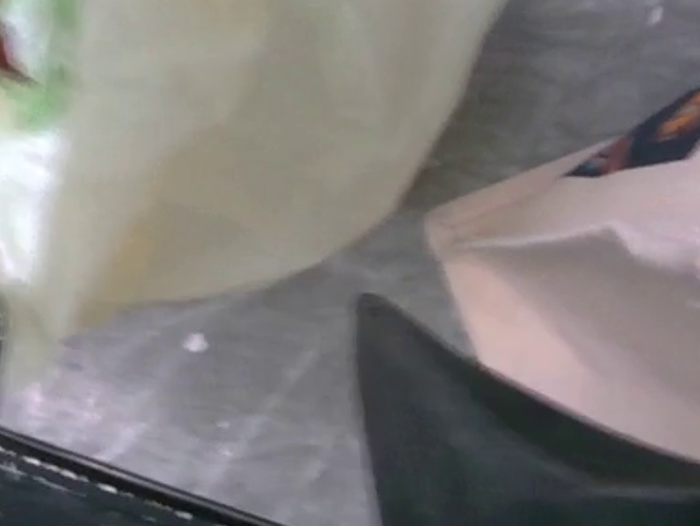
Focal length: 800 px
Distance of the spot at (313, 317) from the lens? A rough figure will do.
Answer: The depth is 39 cm.
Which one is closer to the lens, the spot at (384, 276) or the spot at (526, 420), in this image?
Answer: Looks like the spot at (526, 420).
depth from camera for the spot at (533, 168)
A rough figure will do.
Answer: Estimated at 39 cm.
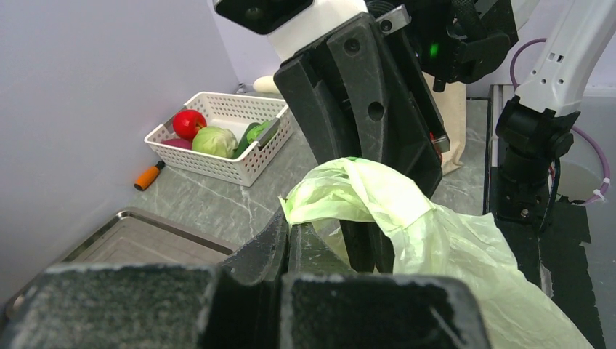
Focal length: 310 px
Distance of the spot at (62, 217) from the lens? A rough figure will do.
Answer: The depth is 60 cm.
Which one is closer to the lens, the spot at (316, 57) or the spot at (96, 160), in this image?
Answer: Looks like the spot at (316, 57).
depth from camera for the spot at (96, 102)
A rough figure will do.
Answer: Estimated at 63 cm.
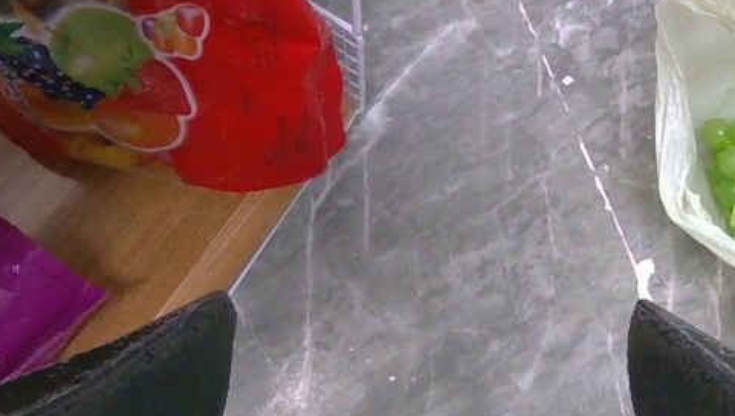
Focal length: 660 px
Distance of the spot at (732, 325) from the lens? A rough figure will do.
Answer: The depth is 34 cm.
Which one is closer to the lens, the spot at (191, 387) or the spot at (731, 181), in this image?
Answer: Looks like the spot at (191, 387).
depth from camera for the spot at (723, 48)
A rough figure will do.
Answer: Estimated at 33 cm.
